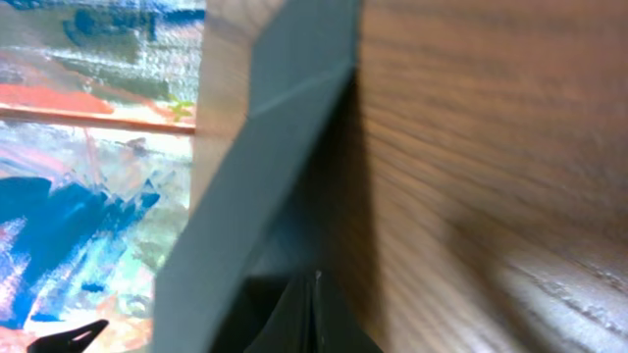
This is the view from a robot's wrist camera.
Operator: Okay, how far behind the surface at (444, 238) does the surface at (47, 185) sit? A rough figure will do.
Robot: 74cm
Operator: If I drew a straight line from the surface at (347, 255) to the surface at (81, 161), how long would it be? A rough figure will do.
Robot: 95cm
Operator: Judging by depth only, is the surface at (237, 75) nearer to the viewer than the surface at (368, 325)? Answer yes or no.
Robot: No
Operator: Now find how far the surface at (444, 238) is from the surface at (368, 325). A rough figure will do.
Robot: 6cm
